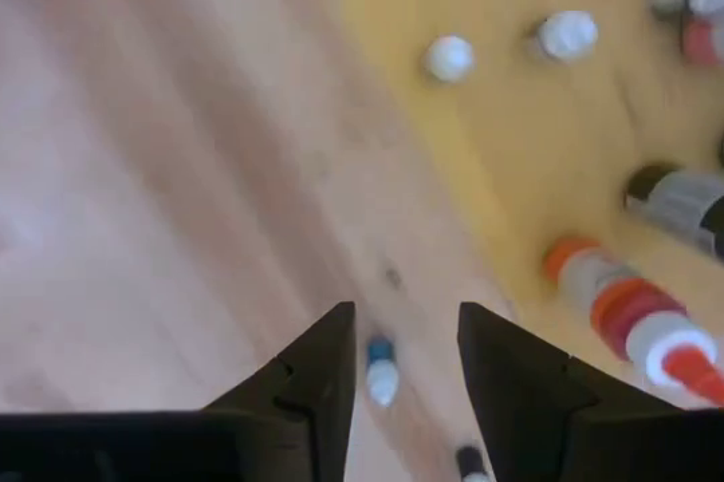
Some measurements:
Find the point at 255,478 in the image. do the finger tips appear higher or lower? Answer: higher
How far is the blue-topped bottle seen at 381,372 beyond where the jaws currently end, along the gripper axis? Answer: approximately 11.4 centimetres
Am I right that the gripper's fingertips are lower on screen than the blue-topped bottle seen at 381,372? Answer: no
